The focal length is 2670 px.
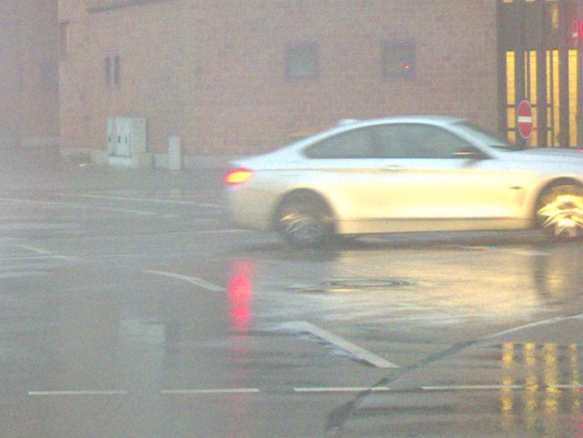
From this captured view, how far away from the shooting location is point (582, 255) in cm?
2763

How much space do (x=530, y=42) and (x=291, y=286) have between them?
1547 inches

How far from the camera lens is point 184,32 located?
69595 millimetres

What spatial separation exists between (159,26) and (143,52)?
6.84 ft

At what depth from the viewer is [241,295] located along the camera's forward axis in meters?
28.9

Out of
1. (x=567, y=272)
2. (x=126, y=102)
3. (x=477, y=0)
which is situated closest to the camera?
(x=567, y=272)

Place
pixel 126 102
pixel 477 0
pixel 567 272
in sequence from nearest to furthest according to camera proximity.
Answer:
pixel 567 272, pixel 477 0, pixel 126 102

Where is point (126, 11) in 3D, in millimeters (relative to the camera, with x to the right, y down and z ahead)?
(-4727, -5919, 76272)

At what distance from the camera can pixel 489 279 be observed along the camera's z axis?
1102 inches

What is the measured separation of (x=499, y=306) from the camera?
27947mm

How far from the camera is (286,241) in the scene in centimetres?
2876

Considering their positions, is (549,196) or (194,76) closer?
(549,196)

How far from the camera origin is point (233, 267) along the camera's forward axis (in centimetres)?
2874

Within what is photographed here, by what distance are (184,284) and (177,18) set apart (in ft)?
137

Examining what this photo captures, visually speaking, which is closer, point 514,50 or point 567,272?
point 567,272

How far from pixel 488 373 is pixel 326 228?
230 cm

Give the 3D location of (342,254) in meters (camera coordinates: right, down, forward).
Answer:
(0.54, 0.37, 28.43)

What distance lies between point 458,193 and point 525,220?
0.76 meters

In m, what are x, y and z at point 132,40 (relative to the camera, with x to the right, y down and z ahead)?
(-4.52, -5.02, 75.57)

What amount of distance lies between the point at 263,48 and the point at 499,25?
588 centimetres

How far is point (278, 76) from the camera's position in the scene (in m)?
66.7

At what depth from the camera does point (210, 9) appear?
66.6 m

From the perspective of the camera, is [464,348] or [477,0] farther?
[477,0]
